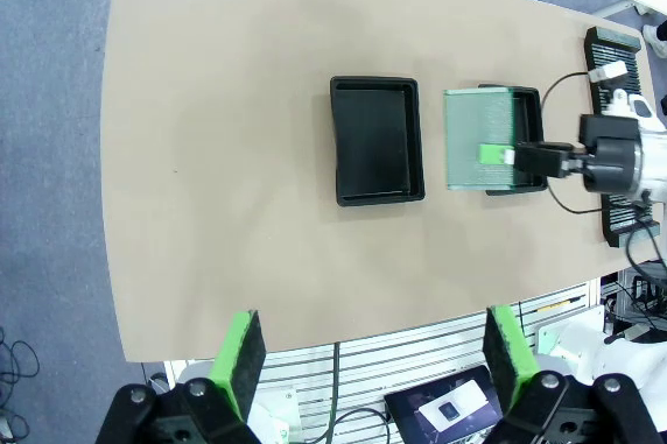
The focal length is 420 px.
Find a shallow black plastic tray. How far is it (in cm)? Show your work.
Location: (374, 110)
Opposite edges: (335, 142), (420, 137)
Size in pixels = √((420 - 335)² + (142 - 137)²) = 85 px
Actual size ≈ 13.1 cm
Depth = focal length · actual size / size in pixels = 420 · 13.1 / 85 = 64.7 cm
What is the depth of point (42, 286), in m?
1.13
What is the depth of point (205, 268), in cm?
55.7
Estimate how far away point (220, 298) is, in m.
0.56
